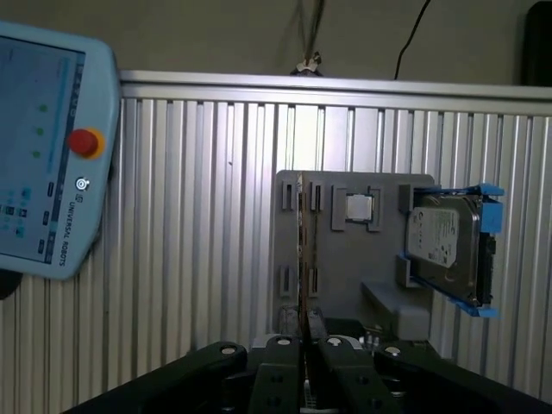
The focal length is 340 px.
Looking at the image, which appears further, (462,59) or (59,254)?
(462,59)

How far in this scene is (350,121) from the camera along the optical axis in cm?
44.6

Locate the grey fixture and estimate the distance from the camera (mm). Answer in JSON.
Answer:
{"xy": [345, 268], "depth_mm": 445}

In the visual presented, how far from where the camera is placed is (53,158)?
41.0 centimetres

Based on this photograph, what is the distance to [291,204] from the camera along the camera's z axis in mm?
427

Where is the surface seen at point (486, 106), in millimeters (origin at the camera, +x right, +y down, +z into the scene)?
(276, -137, 444)

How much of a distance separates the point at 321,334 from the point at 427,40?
4.463 feet

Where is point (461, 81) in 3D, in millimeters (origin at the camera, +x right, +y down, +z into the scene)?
(667, -467, 1221)

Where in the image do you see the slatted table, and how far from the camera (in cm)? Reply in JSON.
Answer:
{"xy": [199, 216], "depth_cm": 44.9}

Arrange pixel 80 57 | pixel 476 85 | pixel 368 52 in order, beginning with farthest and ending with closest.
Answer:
pixel 368 52, pixel 476 85, pixel 80 57

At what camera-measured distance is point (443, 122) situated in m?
0.444

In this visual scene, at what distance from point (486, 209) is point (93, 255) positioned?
457 mm

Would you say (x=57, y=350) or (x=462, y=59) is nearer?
(x=57, y=350)

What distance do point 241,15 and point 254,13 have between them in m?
0.047

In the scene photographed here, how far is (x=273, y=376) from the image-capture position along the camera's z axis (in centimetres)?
9.4

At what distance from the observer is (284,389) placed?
0.086m

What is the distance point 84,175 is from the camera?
40.5cm

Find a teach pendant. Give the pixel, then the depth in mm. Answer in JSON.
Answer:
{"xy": [43, 147], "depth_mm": 410}

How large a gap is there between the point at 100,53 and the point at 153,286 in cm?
29.5

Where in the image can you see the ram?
(301,246)

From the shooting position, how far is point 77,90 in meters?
0.402
